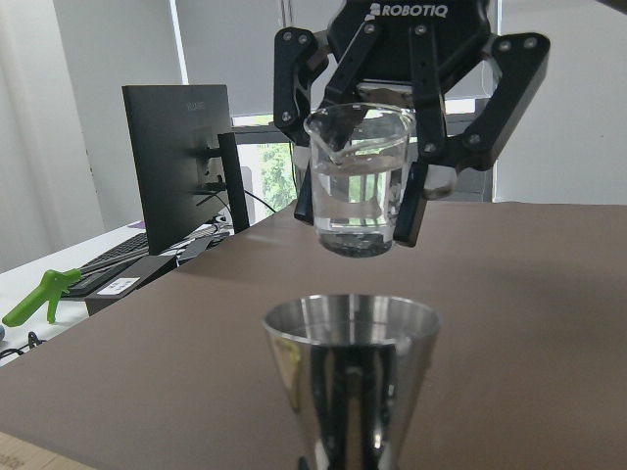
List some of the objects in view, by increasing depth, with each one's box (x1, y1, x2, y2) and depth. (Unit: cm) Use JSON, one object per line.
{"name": "silver metal cup", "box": [264, 295, 441, 470], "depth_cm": 15.7}
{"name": "green spring clamp", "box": [2, 269, 81, 327], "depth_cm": 90.0}
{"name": "black computer monitor", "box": [122, 85, 249, 255], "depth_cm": 99.6}
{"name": "black box", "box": [85, 256, 176, 316], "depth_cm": 102.0}
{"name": "black keyboard", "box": [62, 232, 148, 301], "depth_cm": 112.7}

